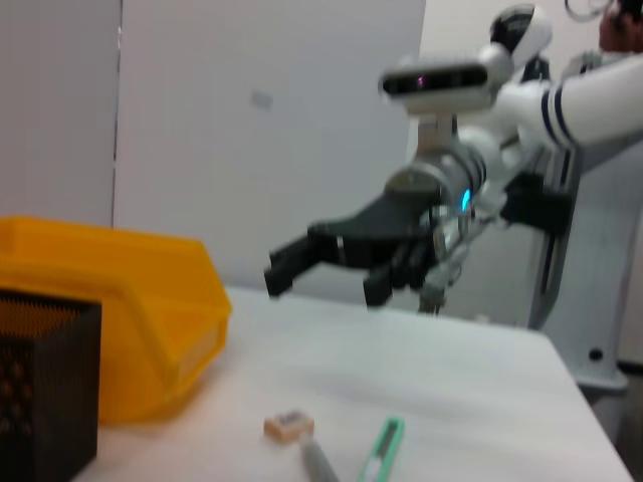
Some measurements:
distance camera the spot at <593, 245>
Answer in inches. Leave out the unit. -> 76.9
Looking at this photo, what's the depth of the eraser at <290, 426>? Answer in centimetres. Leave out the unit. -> 45.6
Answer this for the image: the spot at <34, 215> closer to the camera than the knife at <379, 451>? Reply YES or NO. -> NO
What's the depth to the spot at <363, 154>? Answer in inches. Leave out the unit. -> 33.2
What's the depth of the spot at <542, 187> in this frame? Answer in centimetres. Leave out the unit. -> 200.1
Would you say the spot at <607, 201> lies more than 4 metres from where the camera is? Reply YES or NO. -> NO
